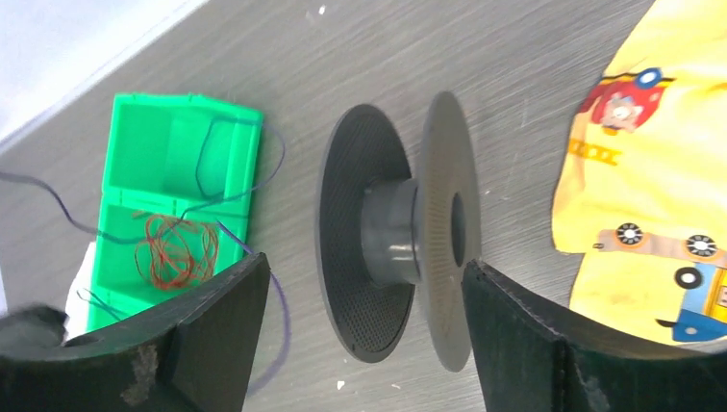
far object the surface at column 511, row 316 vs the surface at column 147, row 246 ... surface at column 147, row 246
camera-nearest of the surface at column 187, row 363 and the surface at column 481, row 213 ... surface at column 187, row 363
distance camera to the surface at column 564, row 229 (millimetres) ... 364
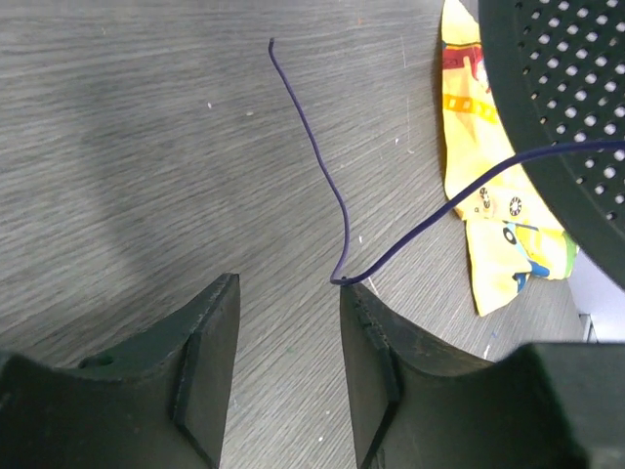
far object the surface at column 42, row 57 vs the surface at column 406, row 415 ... surface at column 42, row 57
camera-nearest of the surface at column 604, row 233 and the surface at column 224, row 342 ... surface at column 604, row 233
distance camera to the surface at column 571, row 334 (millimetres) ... 513
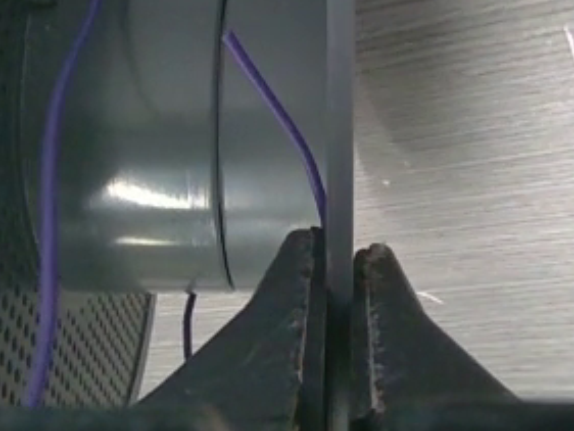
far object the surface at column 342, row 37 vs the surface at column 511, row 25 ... surface at column 511, row 25
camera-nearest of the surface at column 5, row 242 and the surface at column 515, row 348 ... surface at column 5, row 242
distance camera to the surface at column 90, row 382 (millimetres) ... 198
